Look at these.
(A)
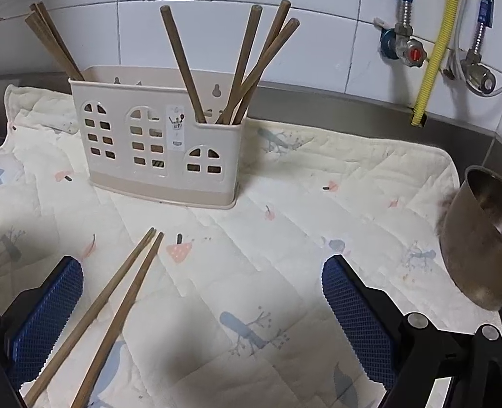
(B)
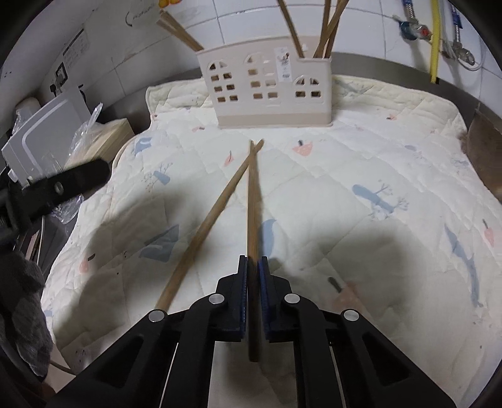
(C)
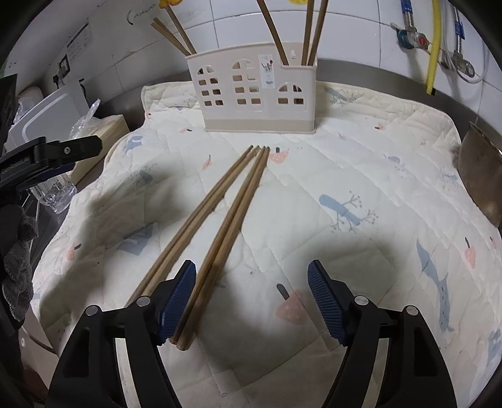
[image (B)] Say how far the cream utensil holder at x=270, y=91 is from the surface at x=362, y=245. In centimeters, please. The actual distance between the cream utensil holder at x=270, y=91 and the surface at x=362, y=245 is close to 23.1 centimetres.
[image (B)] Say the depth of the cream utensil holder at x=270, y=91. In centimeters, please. Looking through the camera, the cream utensil holder at x=270, y=91 is about 23.3 centimetres away.
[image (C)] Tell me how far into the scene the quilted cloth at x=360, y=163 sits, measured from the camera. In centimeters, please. The depth of the quilted cloth at x=360, y=163 is 21.0 centimetres.
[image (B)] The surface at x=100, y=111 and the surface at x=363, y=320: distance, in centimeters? The estimated distance from the surface at x=363, y=320 to the surface at x=100, y=111 is 56.2 centimetres.
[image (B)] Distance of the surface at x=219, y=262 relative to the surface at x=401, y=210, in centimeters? The surface at x=401, y=210 and the surface at x=219, y=262 sit about 16.9 centimetres from each other.
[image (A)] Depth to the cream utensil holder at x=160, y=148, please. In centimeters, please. The range from the camera to the cream utensil holder at x=160, y=148 is 30.3 centimetres.
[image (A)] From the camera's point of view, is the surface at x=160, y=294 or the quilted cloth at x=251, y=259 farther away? Ranking the quilted cloth at x=251, y=259 and the surface at x=160, y=294 by depth, the farther comes out as the quilted cloth at x=251, y=259.
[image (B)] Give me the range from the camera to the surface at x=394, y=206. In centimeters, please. The surface at x=394, y=206 has a depth from the camera of 14.3 centimetres.
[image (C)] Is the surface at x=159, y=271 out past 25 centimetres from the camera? No
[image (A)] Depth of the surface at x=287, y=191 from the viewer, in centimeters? The depth of the surface at x=287, y=191 is 39.6 centimetres.
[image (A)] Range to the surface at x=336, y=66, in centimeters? The surface at x=336, y=66 lies at roughly 37.9 centimetres from the camera.
